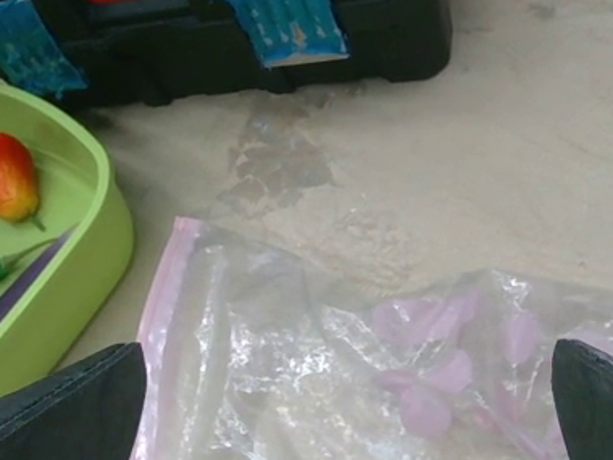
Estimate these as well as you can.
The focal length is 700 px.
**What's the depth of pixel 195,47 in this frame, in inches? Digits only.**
20.7

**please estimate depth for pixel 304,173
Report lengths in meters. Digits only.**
0.523

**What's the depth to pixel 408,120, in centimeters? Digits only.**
51.5

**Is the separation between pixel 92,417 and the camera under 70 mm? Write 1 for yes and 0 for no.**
0

